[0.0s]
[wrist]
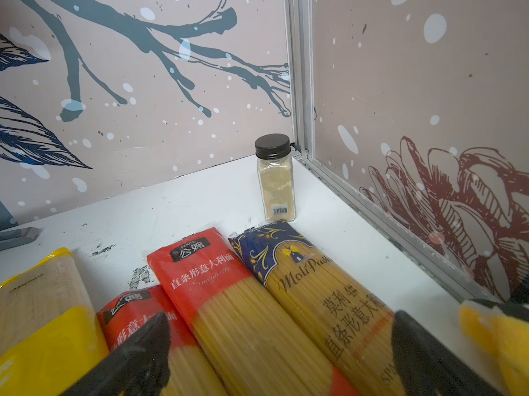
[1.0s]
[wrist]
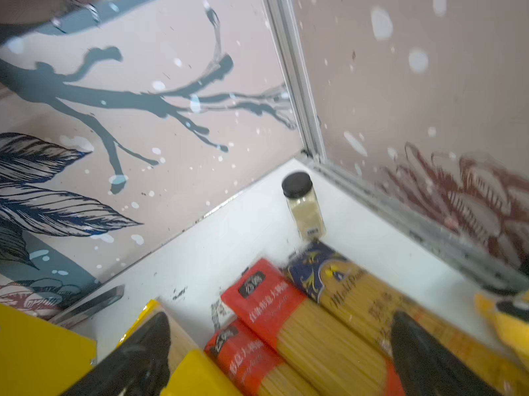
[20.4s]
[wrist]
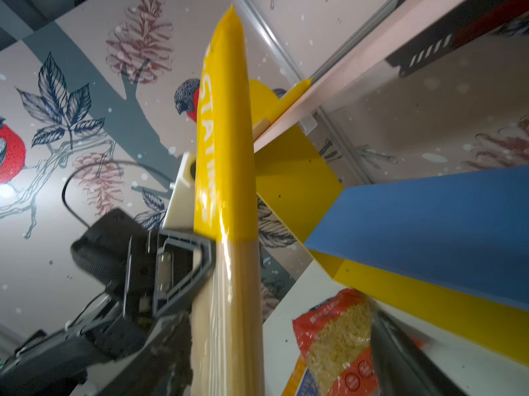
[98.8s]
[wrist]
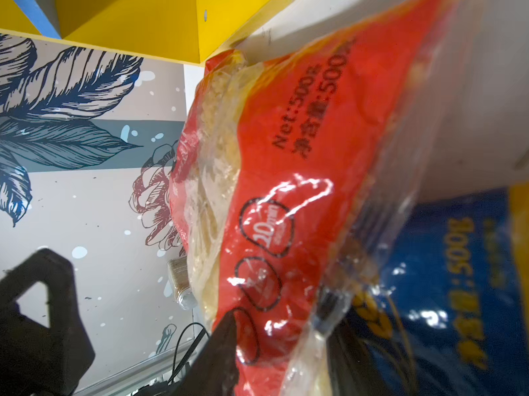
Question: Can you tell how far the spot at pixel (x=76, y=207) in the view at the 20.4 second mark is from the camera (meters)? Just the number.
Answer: 0.623

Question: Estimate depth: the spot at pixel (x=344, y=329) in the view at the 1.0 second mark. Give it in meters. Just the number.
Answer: 0.233

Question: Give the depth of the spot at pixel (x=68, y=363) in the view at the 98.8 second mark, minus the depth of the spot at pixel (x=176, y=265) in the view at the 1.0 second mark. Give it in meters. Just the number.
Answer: -0.317

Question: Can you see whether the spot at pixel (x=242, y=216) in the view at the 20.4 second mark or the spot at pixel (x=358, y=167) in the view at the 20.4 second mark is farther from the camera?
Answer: spot at pixel (x=358, y=167) in the view at the 20.4 second mark

